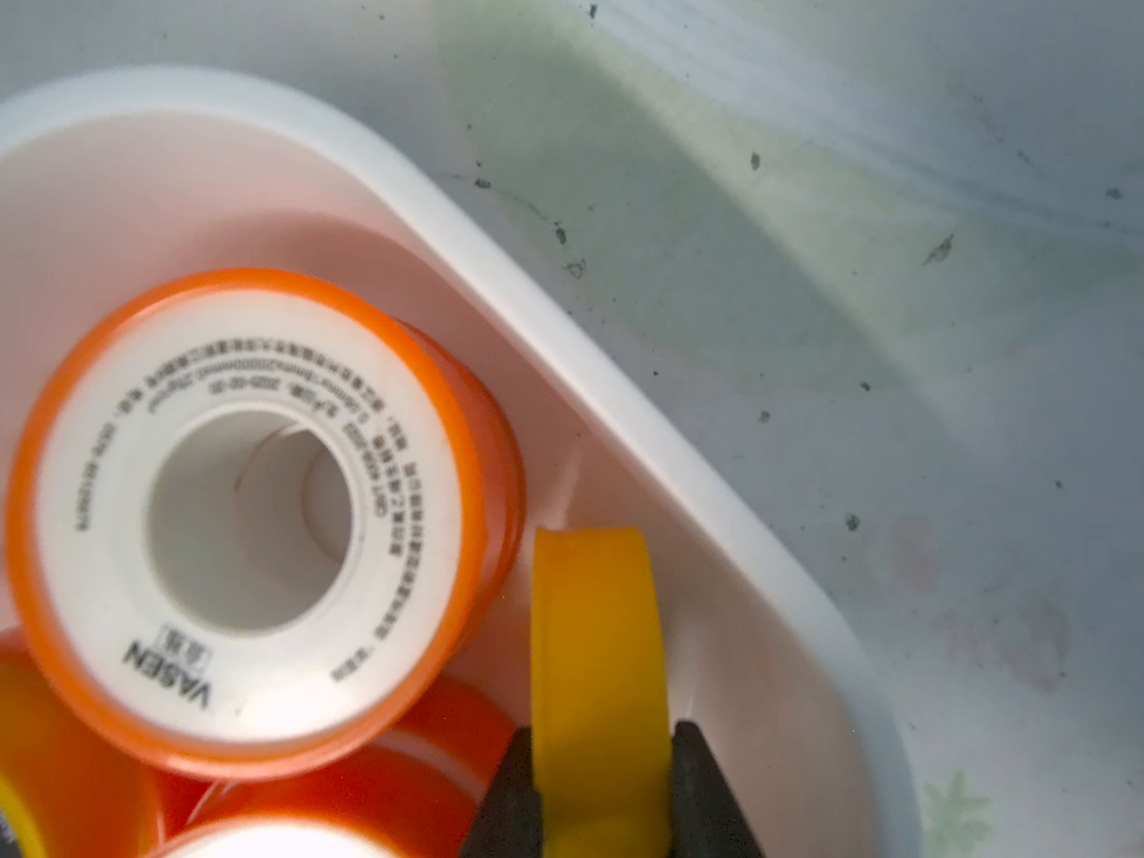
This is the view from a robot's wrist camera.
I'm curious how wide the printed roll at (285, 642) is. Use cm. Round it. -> Around 7 cm.
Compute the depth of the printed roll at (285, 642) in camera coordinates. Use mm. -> Around 87 mm.
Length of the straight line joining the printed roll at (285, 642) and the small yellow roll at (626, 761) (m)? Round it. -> Around 0.05 m.
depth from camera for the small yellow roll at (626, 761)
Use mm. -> Around 78 mm.
